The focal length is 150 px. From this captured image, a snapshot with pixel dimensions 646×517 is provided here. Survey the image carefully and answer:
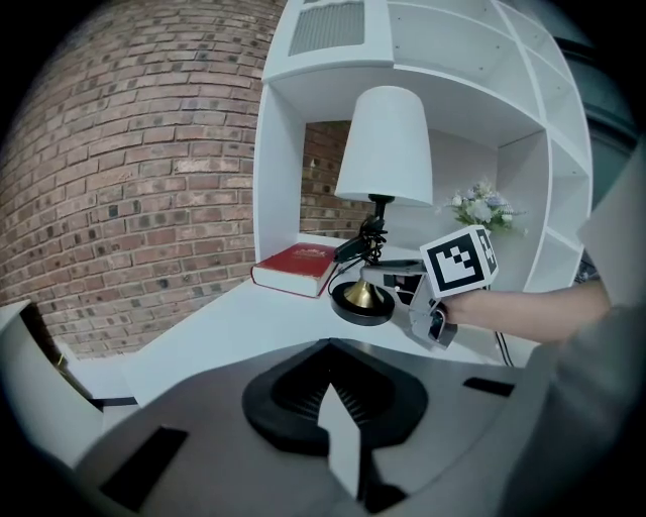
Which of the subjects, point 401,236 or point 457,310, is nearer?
point 457,310

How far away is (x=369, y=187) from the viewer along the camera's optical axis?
0.558ft

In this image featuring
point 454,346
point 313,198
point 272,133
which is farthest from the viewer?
point 313,198

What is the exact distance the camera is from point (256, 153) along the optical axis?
292 mm

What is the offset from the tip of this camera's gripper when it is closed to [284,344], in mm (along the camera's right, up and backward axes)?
(-71, -72, -96)

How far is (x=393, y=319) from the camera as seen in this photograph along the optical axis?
274mm

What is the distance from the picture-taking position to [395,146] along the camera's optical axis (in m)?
0.152

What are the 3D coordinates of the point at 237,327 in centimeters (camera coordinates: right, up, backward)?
(-14.9, -11.2, -22.3)

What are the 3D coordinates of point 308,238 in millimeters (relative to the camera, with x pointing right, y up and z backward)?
(-69, 84, -572)

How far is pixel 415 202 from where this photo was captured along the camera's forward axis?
0.590 ft

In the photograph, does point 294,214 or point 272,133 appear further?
point 294,214

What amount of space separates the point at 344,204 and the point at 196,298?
2.765ft

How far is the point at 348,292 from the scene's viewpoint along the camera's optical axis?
0.297 metres

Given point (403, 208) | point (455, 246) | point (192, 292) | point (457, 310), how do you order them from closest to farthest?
point (455, 246) → point (457, 310) → point (192, 292) → point (403, 208)

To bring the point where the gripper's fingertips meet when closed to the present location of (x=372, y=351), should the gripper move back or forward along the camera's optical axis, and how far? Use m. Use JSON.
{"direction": "back", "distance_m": 0.026}

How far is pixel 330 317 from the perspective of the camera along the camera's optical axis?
0.892ft

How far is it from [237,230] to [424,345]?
0.659 metres

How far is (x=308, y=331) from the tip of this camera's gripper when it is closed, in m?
0.146

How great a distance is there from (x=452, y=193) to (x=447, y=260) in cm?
75.8

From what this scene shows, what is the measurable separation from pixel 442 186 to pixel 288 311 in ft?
2.974

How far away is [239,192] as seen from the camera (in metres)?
0.494

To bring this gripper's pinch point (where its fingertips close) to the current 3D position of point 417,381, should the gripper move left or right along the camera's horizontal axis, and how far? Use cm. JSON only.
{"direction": "right", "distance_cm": 3.0}

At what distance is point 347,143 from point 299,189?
1.173 ft

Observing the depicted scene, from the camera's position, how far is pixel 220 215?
1.577 feet

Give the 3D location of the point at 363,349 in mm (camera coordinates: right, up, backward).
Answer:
(24, -57, -87)

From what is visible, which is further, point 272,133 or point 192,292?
point 192,292

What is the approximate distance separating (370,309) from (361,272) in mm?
71
